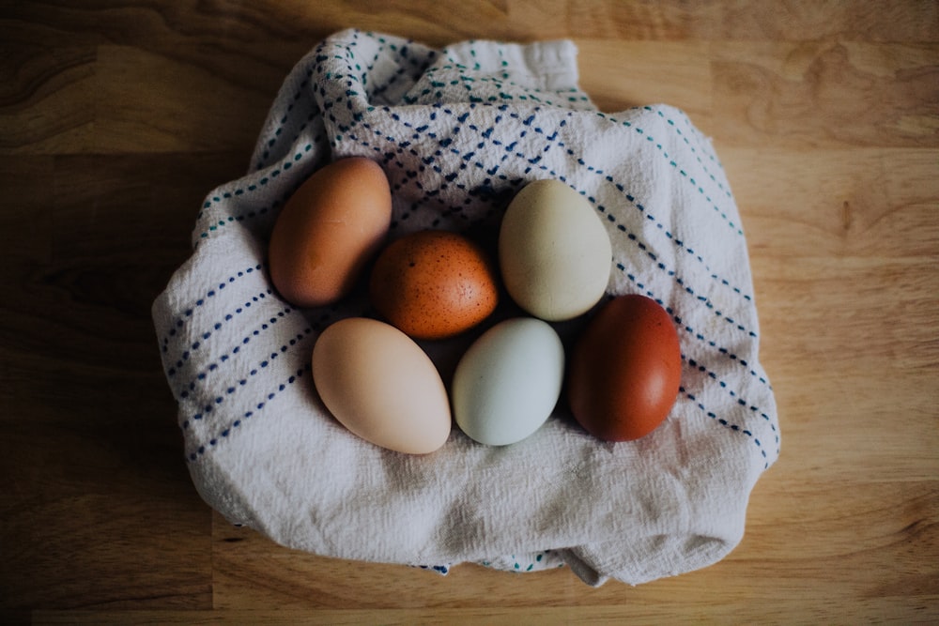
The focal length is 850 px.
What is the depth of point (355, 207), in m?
0.331
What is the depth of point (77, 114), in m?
0.390
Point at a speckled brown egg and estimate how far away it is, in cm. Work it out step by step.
Position in the image: (434, 284)
Edges: (369, 282), (498, 287)
Size in pixels = sqrt((498 - 369)^2 + (287 - 282)^2) = 129 px
Actual size: about 5.0 cm
Distance = focal length * actual size / size in pixels = 850 * 5.0 / 129 = 32.9 cm
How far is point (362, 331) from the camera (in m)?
0.321
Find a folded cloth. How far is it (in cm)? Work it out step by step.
Position in the image: (468, 185)
Edges: (195, 232), (777, 429)
Size in pixels = sqrt((777 - 195)^2 + (429 - 232)^2) = 614 px
Actual size: about 24.6 cm
Distance = focal length * actual size / size in pixels = 850 * 24.6 / 614 = 34.1 cm
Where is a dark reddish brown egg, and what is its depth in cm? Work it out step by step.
Position in the image: (624, 370)
Edges: (608, 439), (643, 297)
Size in pixels = sqrt((643 - 608)^2 + (439 - 297)^2) = 146 px
Actual size: about 5.6 cm
Distance = focal length * actual size / size in pixels = 850 * 5.6 / 146 = 32.6 cm
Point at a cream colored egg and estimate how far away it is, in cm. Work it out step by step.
Position in the image: (553, 251)
Edges: (540, 181), (566, 318)
Size in pixels = sqrt((566 - 540)^2 + (318 - 181)^2) = 139 px
Actual size: about 5.3 cm
Distance = focal length * actual size / size in pixels = 850 * 5.3 / 139 = 32.4 cm
